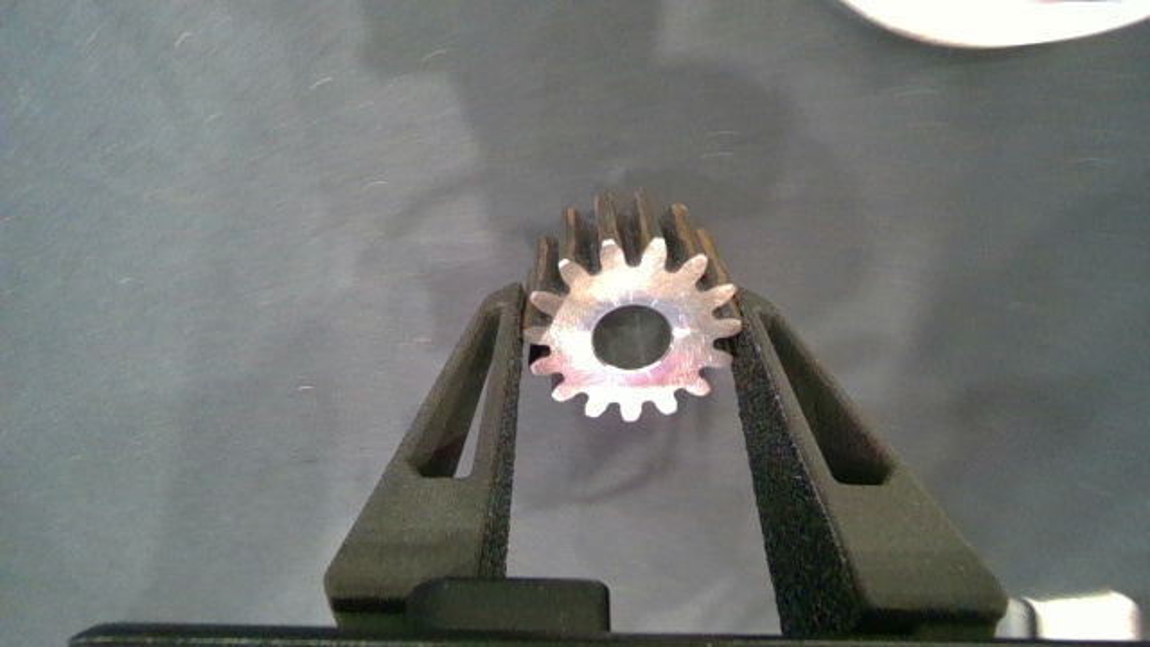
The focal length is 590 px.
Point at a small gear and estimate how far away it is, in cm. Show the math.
Position in the image: (624, 329)
Edge pixels: (525, 317), (731, 298)
Apparent size = √((731 − 525)² + (317 − 298)²) = 207 px
Physical size ≈ 3.8 cm
Depth = focal length × physical size / apparent size = 590 × 3.8 / 207 = 10.8 cm
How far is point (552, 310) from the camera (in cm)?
10.8
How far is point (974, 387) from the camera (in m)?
0.186
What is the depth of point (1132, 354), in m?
0.186
